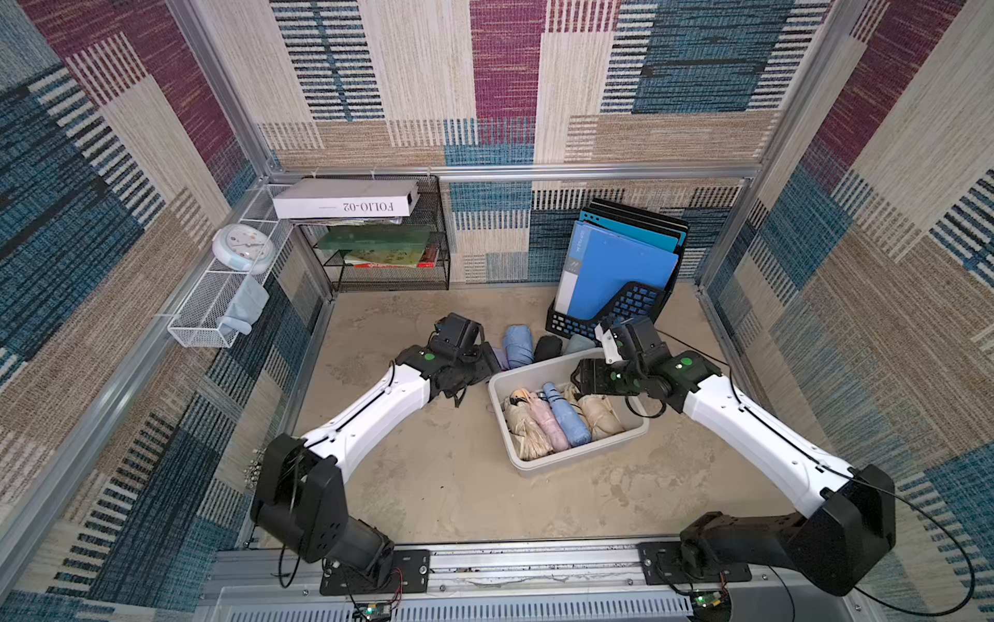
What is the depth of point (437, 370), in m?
0.58
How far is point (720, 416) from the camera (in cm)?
50.5
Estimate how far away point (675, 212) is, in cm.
108.5
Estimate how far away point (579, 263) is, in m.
0.97
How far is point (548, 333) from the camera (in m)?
1.11
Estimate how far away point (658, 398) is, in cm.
57.7
